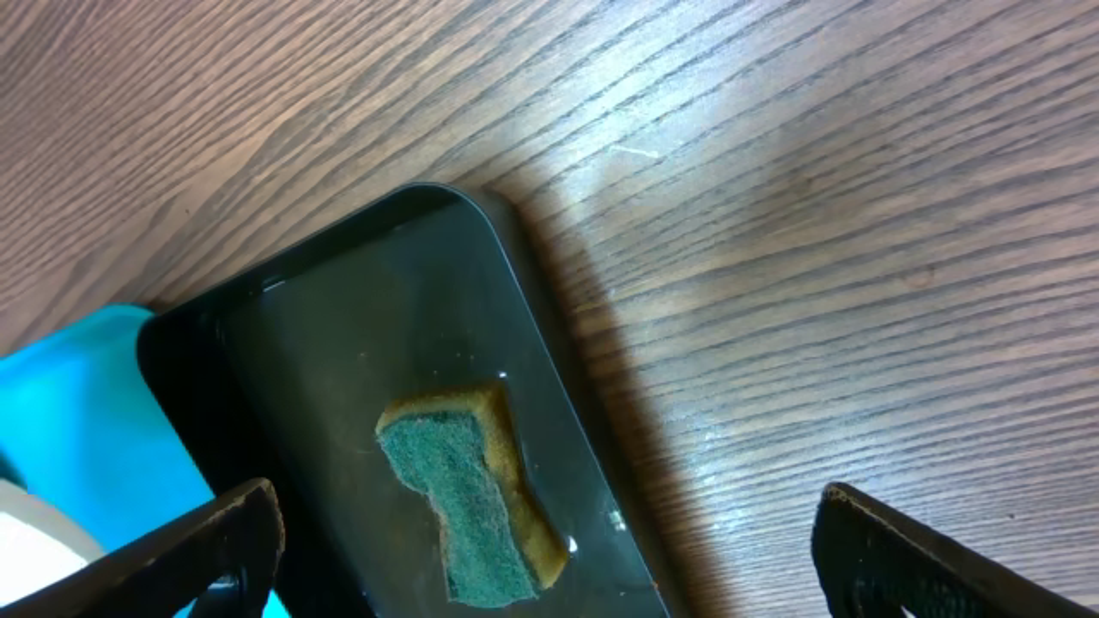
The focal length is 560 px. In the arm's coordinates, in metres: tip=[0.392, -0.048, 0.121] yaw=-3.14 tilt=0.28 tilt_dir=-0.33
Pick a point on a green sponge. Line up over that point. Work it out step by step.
Green sponge: pixel (467, 503)
Going straight down, the gripper lands at: (635, 294)
Error right in the picture ≈ -0.060 m
Error up in the picture ≈ -0.087 m
Picture right, in the arm's axes = (cos(yaw), sin(yaw)) = (cos(-3.14), sin(-3.14)) = (-1.000, -0.002)
Picture up, in the arm's axes = (-sin(yaw), cos(yaw)) = (0.002, -1.000)
Move = error right · picture right + error up · picture up = -0.060 · (-1.000, -0.002) + (-0.087) · (0.002, -1.000) = (0.060, 0.087) m
Goal = tip + move = (0.392, -0.048) + (0.060, 0.087) = (0.452, 0.039) m
Distance to move = √(0.060² + 0.087²) = 0.106 m
Lined up to begin with (within 0.02 m)? 0.106 ≥ 0.02, so no
